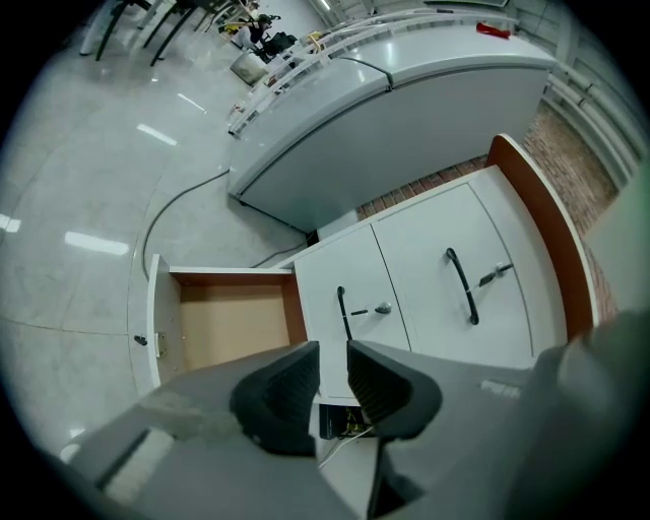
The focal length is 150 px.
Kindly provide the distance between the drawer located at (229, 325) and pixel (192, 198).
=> 0.427m
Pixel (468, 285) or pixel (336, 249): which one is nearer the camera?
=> Pixel (468, 285)
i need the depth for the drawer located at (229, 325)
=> 0.316m
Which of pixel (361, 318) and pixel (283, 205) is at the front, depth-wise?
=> Pixel (361, 318)
